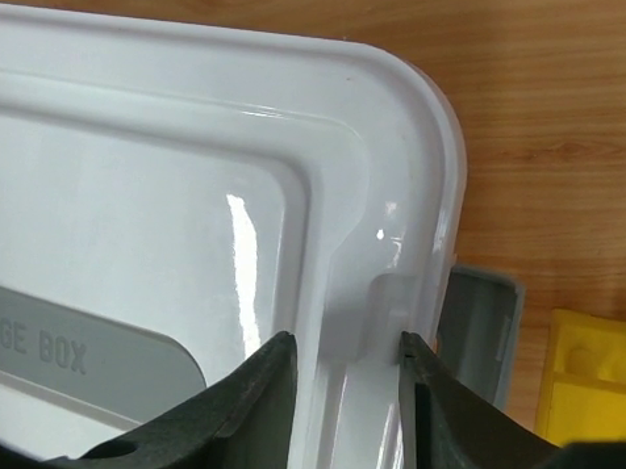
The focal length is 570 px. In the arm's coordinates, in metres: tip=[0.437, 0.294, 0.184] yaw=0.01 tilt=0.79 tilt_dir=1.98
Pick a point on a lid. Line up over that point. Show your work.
Lid: pixel (80, 156)
Spot straight below the gripper: (347, 345)
Gap right in the picture ≈ -0.088 m
Gap up in the picture ≈ 0.050 m
Picture right, in the arm's axes = (cos(yaw), sin(yaw)) = (cos(0.01), sin(0.01)) = (1.000, 0.010)
Picture up, in the arm's axes = (-sin(yaw), cos(yaw)) = (-0.010, 1.000)
Move = gap right × picture right + gap up × picture up = -0.088 × (1.000, 0.010) + 0.050 × (-0.010, 1.000) = (-0.088, 0.049) m
Target = tip + move = (0.437, 0.294) + (-0.088, 0.049) = (0.349, 0.343) m
Length of the move = √((-0.088)² + 0.049²) = 0.101 m
Lined up before moving (within 0.02 m)? 0.101 ≥ 0.02, so no
